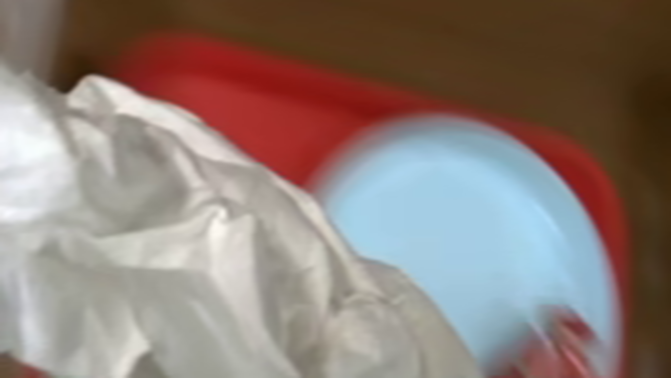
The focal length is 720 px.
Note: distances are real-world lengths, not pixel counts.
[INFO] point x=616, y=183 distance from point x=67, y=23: 0.327 m.
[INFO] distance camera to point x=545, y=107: 0.441 m.
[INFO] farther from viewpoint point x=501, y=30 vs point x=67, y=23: Point x=501, y=30.
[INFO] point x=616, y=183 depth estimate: 0.447 m.
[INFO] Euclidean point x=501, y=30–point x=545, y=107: 0.054 m.
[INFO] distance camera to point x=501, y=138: 0.402 m.
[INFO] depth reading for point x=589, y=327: 0.379 m.
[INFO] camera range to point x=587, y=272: 0.405 m.
